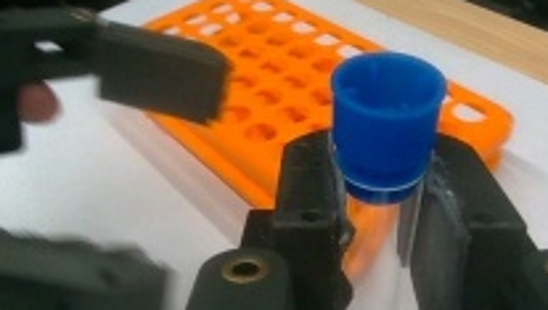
Prompt: Report the point-to-point distance between the surface at (9, 1) and the surface at (469, 260). Report lengths in centimetres. Answer in a sentence.
Response: That's roughly 16 cm.

Prompt: the surface at (419, 49) further than 60 cm from cam
Return a boolean.
Response: False

Prompt: Tell me if the surface at (173, 46) is beyond 40 cm from the camera. Return a boolean.
Response: False

